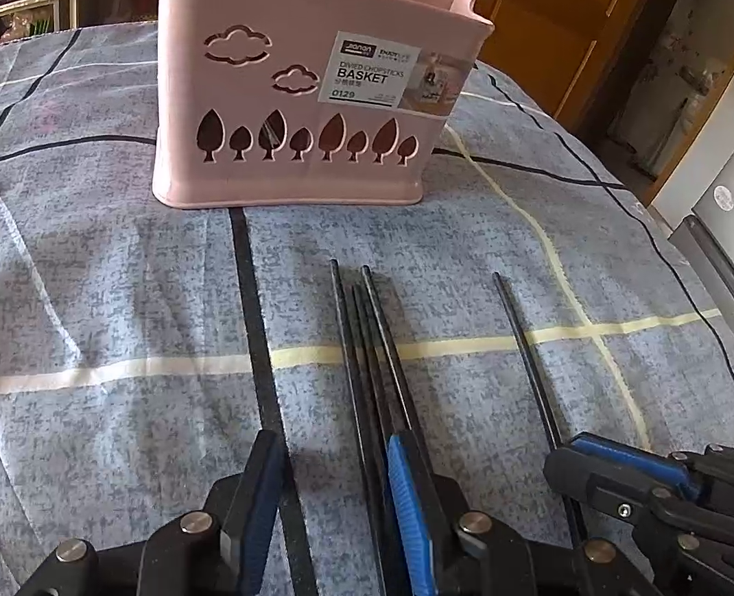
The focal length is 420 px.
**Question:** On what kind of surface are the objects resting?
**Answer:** A grey-blue cloth with crossing lines

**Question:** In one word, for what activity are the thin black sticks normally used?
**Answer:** Eating

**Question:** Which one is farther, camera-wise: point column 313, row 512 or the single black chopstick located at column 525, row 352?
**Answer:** The single black chopstick located at column 525, row 352.

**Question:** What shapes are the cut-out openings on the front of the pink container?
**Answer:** The openings are shaped like clouds and small trees.

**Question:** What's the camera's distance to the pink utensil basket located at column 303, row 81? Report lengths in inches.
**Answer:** 6.3 inches.

